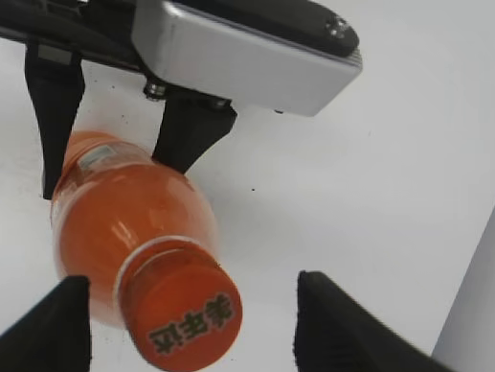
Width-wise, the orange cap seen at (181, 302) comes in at 2.8 cm.
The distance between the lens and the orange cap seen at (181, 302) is 11.5 cm.
